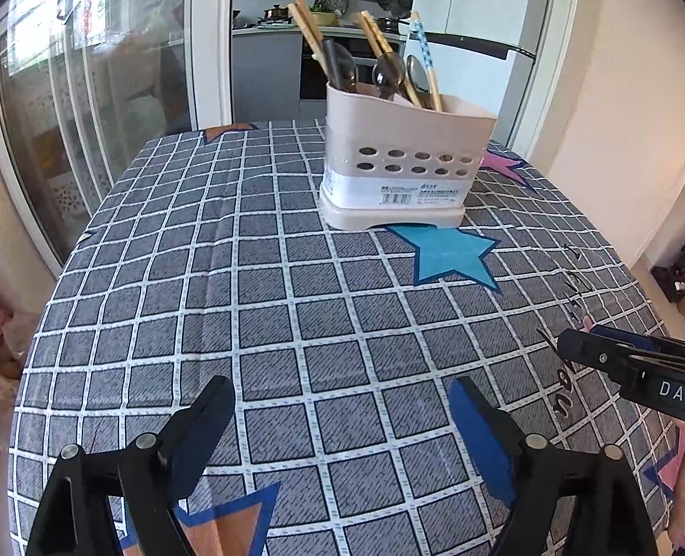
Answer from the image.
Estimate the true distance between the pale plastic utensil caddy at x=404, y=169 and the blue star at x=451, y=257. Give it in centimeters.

roughly 9.4 cm

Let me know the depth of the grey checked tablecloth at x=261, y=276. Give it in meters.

roughly 0.235 m

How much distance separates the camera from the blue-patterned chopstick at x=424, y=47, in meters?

roughly 0.242 m

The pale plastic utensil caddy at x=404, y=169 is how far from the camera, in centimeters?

roughly 24.8 cm

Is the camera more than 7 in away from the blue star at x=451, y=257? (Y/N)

Y

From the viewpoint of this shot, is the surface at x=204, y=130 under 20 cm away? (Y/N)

N

